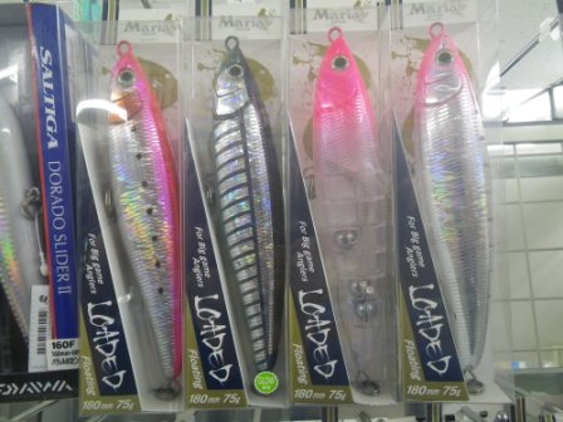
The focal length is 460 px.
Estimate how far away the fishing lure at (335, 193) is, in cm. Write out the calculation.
Endpoints: (337, 27), (345, 401)
Real size ≈ 20.4 cm
Apparent size = √((345 − 337)² + (401 − 27)²) = 374 px
Distance from the camera = focal length × real size ÷ apparent size = 460 × 20.4 ÷ 374 = 25.1 cm
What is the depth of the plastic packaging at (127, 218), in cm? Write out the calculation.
Endpoints: (127, 22), (130, 409)
Real size ≈ 21.3 cm
Apparent size = √((130 − 127)² + (409 − 22)²) = 387 px
Distance from the camera = focal length × real size ÷ apparent size = 460 × 21.3 ÷ 387 = 25.3 cm
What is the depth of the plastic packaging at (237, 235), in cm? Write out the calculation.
Endpoints: (242, 17), (247, 405)
Real size ≈ 21.5 cm
Apparent size = √((247 − 242)² + (405 − 17)²) = 388 px
Distance from the camera = focal length × real size ÷ apparent size = 460 × 21.5 ÷ 388 = 25.5 cm
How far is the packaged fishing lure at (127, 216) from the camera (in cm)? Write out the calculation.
Endpoints: (137, 22), (142, 411)
Real size ≈ 21.5 cm
Apparent size = √((142 − 137)² + (411 − 22)²) = 389 px
Distance from the camera = focal length × real size ÷ apparent size = 460 × 21.5 ÷ 389 = 25.4 cm
